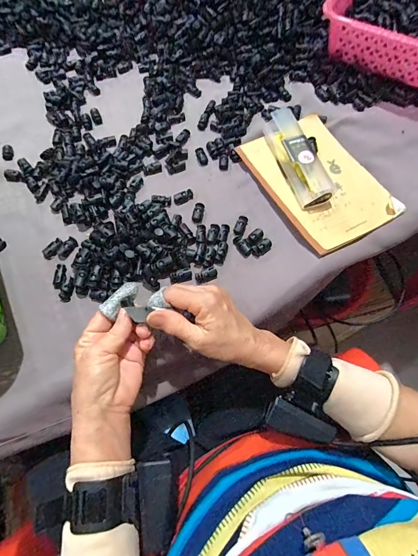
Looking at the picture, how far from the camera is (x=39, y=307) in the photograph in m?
0.385

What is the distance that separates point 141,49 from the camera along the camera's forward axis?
0.573m

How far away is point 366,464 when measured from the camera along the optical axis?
0.331 meters

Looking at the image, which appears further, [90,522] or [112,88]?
[112,88]

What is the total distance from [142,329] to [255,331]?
0.118 meters

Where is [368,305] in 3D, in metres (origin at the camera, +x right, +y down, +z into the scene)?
(0.303, 0.052, 0.612)

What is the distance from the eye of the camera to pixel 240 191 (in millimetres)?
462

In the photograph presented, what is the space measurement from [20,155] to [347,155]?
0.480 metres

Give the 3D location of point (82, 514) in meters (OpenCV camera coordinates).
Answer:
(-0.101, 0.189, 0.257)

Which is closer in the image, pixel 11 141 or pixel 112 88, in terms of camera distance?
pixel 11 141

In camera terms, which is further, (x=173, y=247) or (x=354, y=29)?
(x=354, y=29)

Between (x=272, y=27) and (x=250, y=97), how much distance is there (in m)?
0.128

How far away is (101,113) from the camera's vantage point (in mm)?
520

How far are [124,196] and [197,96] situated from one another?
234 millimetres

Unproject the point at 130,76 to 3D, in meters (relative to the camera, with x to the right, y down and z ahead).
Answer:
(-0.136, -0.349, 0.558)

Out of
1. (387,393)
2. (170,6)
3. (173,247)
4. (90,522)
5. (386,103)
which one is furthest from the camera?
(170,6)

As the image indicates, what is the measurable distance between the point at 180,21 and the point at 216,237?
16.69 inches

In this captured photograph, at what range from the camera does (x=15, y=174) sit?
46.0 centimetres

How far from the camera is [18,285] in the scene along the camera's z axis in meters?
0.393

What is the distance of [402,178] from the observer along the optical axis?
18.70 inches

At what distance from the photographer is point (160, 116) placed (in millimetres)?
511

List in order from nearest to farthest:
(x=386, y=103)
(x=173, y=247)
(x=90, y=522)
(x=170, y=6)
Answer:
1. (x=90, y=522)
2. (x=173, y=247)
3. (x=386, y=103)
4. (x=170, y=6)

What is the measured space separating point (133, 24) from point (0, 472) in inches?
34.61
